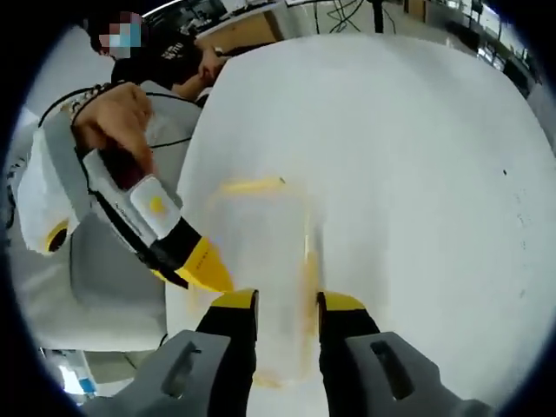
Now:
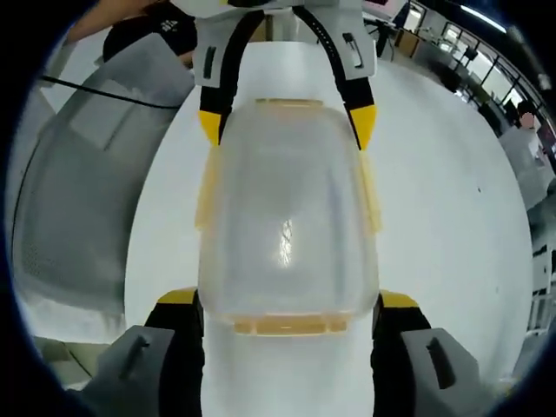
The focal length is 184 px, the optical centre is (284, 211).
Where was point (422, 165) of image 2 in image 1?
[426, 154]
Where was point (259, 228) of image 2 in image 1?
[254, 243]
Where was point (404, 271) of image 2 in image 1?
[392, 280]
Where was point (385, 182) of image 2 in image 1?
[374, 185]
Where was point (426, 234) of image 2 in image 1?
[426, 238]
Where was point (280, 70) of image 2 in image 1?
[271, 80]
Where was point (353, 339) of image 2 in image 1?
hidden
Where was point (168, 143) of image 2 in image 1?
[184, 176]
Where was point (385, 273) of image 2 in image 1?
[368, 282]
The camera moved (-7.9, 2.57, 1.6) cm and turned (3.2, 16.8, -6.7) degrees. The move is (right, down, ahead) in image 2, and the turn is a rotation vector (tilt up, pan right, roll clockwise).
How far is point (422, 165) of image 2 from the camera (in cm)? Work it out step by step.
Same point in image 1: (426, 154)
Lens distortion: too large to triangulate
Estimated depth ≈ 21.9 cm
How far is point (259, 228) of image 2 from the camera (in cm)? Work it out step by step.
Same point in image 1: (254, 243)
Lens distortion: small
With the camera's turn undone = (254, 243) rotated by (-3.2, -16.8, 6.7) degrees = (189, 250)
Parallax in x = 189 - 259 = -70 px
Pixels from centre = 189 - 284 = -95 px
Depth = (focal length · move right - pixels from centre · move ahead) / parallax = (184 · (-7.9) - (-95) · 1.6) / (-70) = (-1453.6 - (-152)) / (-70) = -1301.6 / (-70) = 18.6 cm
